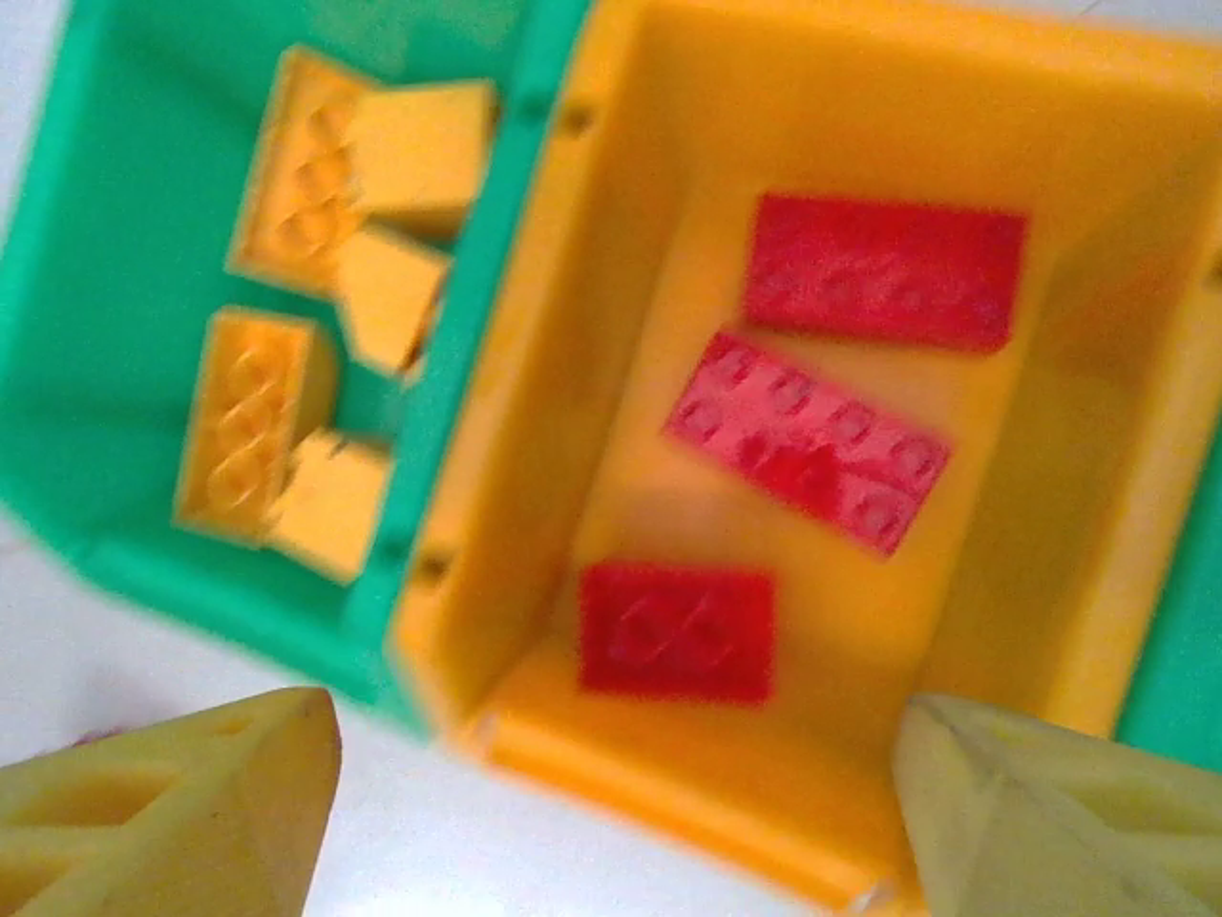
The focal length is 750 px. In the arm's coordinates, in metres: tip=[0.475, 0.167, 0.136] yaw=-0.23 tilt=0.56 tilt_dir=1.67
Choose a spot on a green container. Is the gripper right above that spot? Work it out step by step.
Green container: pixel (96, 230)
Spot straight below the gripper: (690, 618)
Error right in the picture ≈ -0.138 m
Error up in the picture ≈ 0.093 m
Picture right, in the arm's axes = (cos(yaw), sin(yaw)) = (cos(-0.23), sin(-0.23)) = (0.974, -0.228)
Picture up, in the arm's axes = (-sin(yaw), cos(yaw)) = (0.228, 0.974)
Move = error right * picture right + error up * picture up = -0.138 * (0.974, -0.228) + 0.093 * (0.228, 0.974) = (-0.113, 0.122) m
Goal = tip + move = (0.475, 0.167) + (-0.113, 0.122) = (0.362, 0.289) m
Length of the move = sqrt((-0.113)^2 + 0.122^2) = 0.166 m
Lined up (within 0.02 m)? 0.166 >= 0.02, so no
